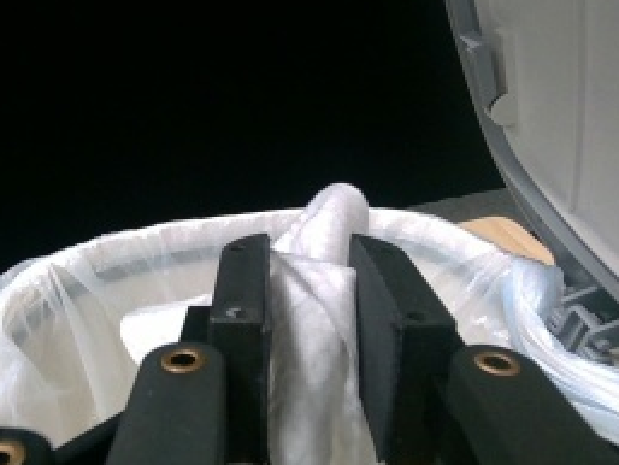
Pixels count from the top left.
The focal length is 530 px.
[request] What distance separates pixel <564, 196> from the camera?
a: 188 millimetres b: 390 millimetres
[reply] a
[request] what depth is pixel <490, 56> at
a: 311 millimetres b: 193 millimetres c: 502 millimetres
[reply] b
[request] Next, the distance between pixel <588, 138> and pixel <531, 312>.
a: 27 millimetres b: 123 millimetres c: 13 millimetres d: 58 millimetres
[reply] d
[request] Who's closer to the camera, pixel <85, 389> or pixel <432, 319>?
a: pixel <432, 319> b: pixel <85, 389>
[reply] a
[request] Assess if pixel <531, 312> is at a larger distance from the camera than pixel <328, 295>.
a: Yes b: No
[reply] a
